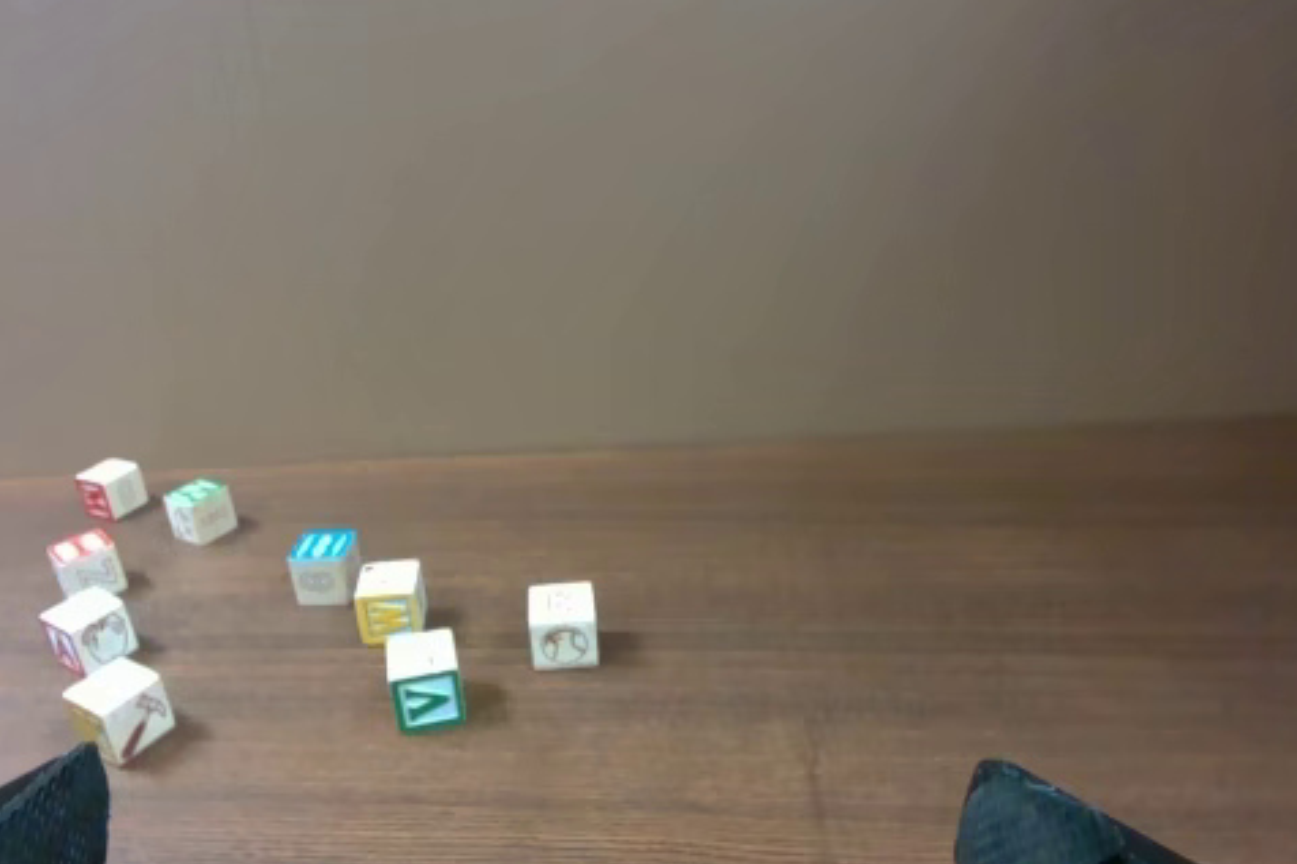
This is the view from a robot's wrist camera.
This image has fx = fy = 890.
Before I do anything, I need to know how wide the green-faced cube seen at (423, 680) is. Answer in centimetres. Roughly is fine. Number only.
3
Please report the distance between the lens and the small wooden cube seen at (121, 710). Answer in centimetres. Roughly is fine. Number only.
37
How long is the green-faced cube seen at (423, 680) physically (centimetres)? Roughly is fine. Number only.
4
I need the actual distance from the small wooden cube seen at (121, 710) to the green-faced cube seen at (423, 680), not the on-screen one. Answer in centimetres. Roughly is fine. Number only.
13
